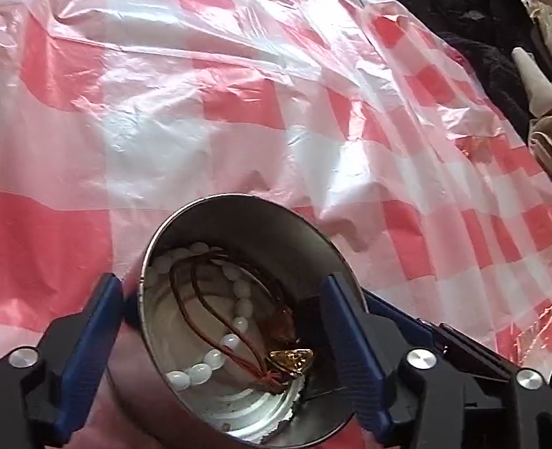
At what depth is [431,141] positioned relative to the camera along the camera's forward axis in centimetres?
37.5

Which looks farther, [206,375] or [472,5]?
[472,5]

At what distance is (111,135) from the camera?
0.180m

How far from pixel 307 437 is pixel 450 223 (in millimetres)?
222

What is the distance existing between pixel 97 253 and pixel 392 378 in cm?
12.9

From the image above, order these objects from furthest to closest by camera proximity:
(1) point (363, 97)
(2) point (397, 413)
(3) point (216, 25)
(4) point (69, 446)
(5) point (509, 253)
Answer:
(5) point (509, 253)
(1) point (363, 97)
(3) point (216, 25)
(4) point (69, 446)
(2) point (397, 413)

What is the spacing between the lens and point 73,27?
0.191m

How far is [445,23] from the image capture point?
25.53 inches

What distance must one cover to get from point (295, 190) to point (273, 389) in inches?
4.52

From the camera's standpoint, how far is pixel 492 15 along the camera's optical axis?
2.000 ft

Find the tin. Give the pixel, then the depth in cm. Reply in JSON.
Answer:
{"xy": [242, 327], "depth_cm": 16.2}

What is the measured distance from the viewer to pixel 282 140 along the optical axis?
0.792ft

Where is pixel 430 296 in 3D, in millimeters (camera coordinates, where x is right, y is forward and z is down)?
(99, 237, 47)

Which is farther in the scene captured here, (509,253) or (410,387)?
(509,253)

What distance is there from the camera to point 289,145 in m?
0.242

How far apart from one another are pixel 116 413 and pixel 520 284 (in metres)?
0.380

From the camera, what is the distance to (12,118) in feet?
0.458

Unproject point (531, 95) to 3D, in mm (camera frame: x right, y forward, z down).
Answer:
(474, 584, -213)
